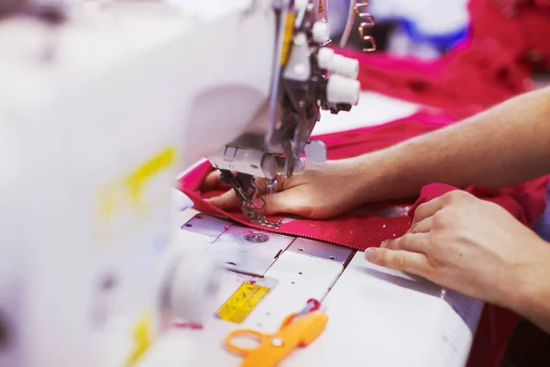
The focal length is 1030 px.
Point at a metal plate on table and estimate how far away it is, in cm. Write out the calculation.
Pixel: (248, 250)
Edge pixels: (206, 250), (288, 246)
Size in pixels = √((288 − 206)² + (250 − 246)²) = 82 px
Real size ≈ 8.1 cm
Depth = focal length × real size ÷ size in pixels = 1030 × 8.1 ÷ 82 = 101.7 cm
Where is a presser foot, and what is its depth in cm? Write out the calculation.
Pixel: (248, 197)
Edge pixels: (226, 170), (273, 228)
Size in pixels = √((273 − 226)² + (228 − 170)²) = 75 px
Real size ≈ 7.6 cm
Depth = focal length × real size ÷ size in pixels = 1030 × 7.6 ÷ 75 = 104.4 cm
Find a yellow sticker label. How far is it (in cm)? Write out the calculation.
Pixel: (132, 196)
Edge pixels: (96, 239), (175, 148)
Size in pixels = √((175 − 96)² + (239 − 148)²) = 121 px
Real size ≈ 8.9 cm
Depth = focal length × real size ÷ size in pixels = 1030 × 8.9 ÷ 121 = 75.8 cm
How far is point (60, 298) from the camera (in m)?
0.725
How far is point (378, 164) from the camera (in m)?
1.145
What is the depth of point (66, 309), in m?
0.731
